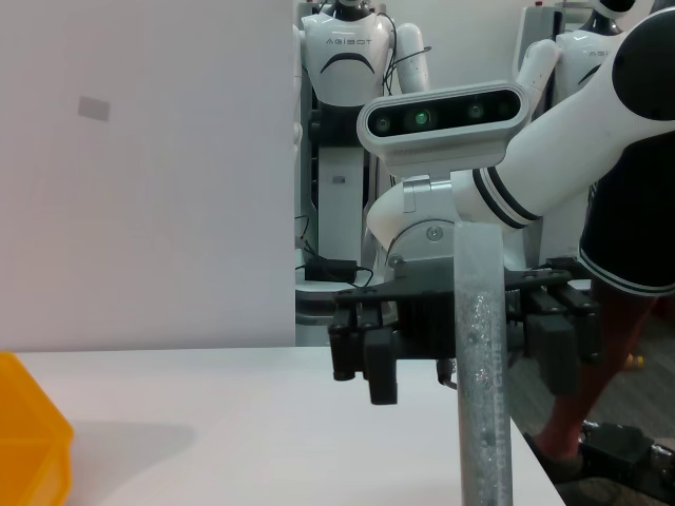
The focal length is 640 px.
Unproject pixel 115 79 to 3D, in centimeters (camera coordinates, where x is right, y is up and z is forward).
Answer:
(-22.1, 18.1, 66.6)

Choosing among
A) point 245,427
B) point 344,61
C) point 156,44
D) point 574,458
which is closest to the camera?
point 245,427

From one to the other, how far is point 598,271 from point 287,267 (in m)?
0.800

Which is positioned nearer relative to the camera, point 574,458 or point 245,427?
point 245,427

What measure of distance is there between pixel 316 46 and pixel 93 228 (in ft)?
5.416

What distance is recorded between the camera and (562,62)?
231.3 centimetres

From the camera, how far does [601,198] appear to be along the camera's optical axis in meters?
1.253

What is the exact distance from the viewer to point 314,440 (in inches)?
21.77

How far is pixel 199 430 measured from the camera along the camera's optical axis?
0.567 meters

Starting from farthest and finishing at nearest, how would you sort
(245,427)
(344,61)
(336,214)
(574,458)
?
1. (336,214)
2. (344,61)
3. (574,458)
4. (245,427)

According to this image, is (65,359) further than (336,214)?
No

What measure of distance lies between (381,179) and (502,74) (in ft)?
2.439

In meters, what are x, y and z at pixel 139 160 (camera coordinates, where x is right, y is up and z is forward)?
(-0.203, 0.101, 0.688)

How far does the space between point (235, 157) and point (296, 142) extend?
159.5 centimetres

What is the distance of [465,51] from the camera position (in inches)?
106.70

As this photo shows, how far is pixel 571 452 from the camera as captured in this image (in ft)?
5.136

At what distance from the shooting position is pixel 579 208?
8.358ft

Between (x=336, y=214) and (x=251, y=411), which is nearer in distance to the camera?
(x=251, y=411)

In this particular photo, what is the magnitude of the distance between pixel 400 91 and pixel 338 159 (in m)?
0.345

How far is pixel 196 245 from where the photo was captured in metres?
0.714

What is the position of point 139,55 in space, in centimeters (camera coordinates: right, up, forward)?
(-19.5, 20.5, 66.1)

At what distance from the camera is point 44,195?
689 millimetres

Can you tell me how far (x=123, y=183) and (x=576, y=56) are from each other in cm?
201.0
